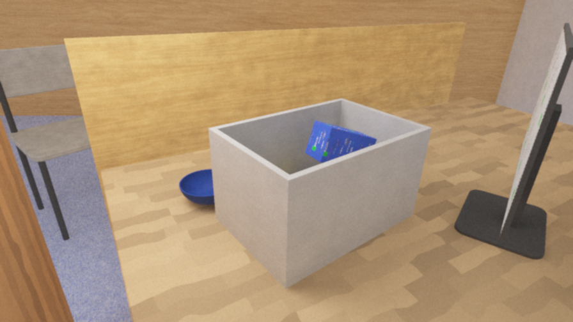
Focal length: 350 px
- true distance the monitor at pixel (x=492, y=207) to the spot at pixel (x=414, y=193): 21.6 cm
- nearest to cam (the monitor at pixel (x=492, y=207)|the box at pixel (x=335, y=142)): the box
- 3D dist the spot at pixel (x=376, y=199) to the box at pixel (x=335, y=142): 14.0 cm
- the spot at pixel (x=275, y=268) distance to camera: 62.5 cm
